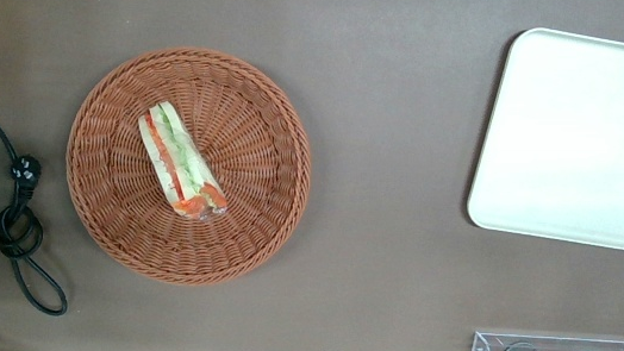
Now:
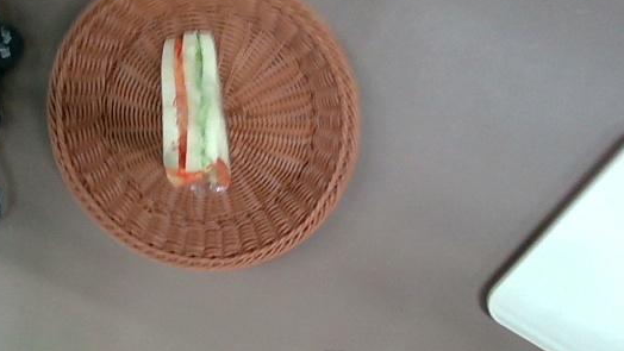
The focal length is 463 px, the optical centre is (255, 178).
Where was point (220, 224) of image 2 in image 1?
[234, 238]
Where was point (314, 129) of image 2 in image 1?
[273, 137]
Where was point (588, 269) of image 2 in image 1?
[535, 156]
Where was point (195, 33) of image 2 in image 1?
[157, 104]
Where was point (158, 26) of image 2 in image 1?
[129, 110]
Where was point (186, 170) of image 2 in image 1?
[185, 200]
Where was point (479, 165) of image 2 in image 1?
[409, 112]
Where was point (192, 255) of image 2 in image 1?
[221, 269]
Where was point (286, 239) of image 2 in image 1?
[285, 227]
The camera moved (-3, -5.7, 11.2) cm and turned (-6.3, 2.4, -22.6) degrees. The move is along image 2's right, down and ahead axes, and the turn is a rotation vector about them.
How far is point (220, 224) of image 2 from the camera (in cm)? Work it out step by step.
Match in image 1: (234, 238)
Lens distortion: small
Without the rotation = (234, 238) rotated by (6.3, -2.4, 22.6) degrees = (204, 172)
Parallax in y = 172 - 224 = -52 px
Pixels from centre = 172 - 178 = -6 px
Depth = (focal length * move down - pixels from centre * move ahead) / parallax = (463 * (-5.7) - (-6) * 11.2) / (-52) = (-2639.1 - (-67.2)) / (-52) = -2571.9 / (-52) = 49.5 cm
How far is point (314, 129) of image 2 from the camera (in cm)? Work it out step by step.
Match in image 1: (273, 137)
Lens distortion: small
Without the rotation = (273, 137) rotated by (6.3, -2.4, 22.6) degrees = (279, 93)
Parallax in y = 93 - 129 = -36 px
Pixels from centre = 93 - 178 = -85 px
Depth = (focal length * move down - pixels from centre * move ahead) / parallax = (463 * (-5.7) - (-85) * 11.2) / (-36) = (-2639.1 - (-952)) / (-36) = -1687.1 / (-36) = 46.9 cm
